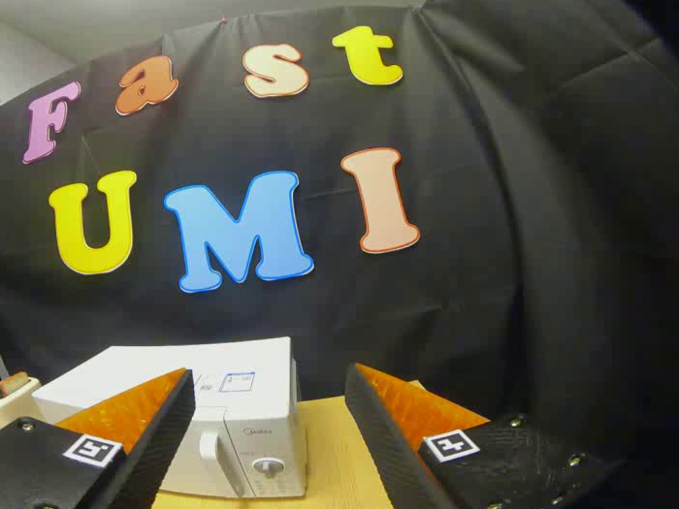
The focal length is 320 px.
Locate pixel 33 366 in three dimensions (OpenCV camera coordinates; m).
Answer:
(-0.957, 0.450, 0.604)

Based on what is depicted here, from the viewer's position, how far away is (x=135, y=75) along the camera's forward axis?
672 mm

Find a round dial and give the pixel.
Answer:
(271,465)

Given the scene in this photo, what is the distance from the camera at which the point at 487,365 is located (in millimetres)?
723

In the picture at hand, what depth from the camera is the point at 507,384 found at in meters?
0.705

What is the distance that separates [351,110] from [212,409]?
0.808 metres

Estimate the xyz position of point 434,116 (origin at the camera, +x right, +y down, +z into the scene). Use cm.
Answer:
(27.0, -40.8, 74.9)

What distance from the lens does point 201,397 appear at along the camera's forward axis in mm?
338

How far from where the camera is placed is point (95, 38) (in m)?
1.177

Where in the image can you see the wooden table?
(337, 507)

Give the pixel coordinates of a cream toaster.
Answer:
(3, 397)

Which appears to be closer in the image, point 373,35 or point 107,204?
point 107,204

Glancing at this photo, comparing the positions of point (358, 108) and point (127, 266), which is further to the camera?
point (358, 108)

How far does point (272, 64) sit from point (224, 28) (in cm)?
26.3

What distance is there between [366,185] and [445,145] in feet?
0.817

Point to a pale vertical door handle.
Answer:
(222, 461)

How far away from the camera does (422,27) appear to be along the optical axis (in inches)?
28.84

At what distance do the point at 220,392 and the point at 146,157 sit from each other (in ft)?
2.290

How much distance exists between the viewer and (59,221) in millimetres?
640

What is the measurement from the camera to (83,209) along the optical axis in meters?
0.657

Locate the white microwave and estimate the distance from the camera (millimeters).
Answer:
[225, 413], 301 millimeters
